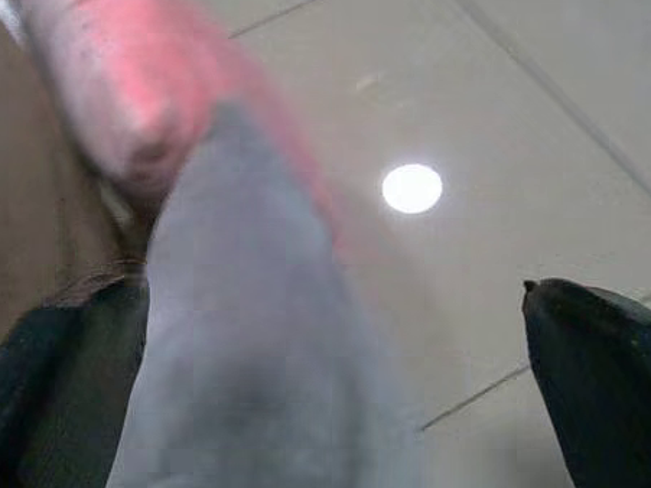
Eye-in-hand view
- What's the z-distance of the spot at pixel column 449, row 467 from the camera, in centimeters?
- The spot at pixel column 449, row 467 sits about 55.8 cm away.
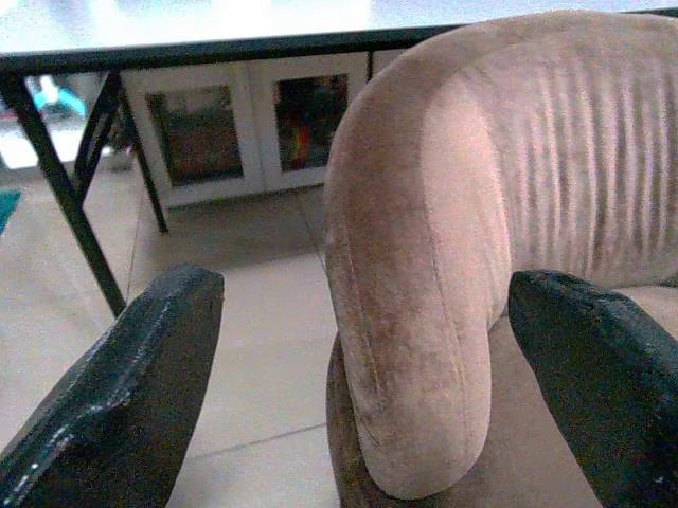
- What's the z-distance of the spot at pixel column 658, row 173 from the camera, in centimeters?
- The spot at pixel column 658, row 173 sits about 56.7 cm away.
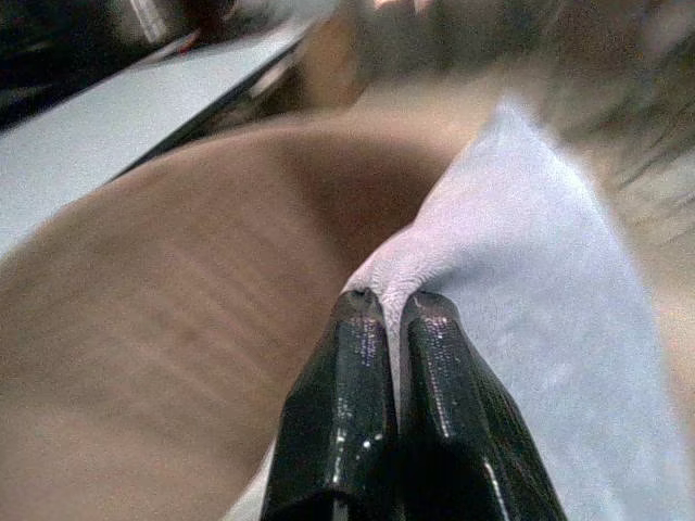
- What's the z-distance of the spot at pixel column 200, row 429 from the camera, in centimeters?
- The spot at pixel column 200, row 429 sits about 43.5 cm away.
